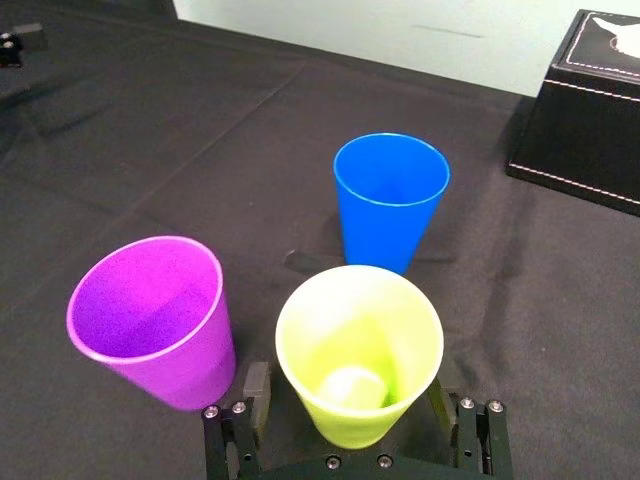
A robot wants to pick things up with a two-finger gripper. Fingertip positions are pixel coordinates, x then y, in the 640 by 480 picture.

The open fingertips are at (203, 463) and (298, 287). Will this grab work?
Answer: No

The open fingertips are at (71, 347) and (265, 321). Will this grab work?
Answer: Yes

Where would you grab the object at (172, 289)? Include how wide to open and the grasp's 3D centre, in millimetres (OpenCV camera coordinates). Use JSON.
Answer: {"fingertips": [[77, 384], [245, 280]], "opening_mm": 85, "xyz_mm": [-73, 39, 186]}

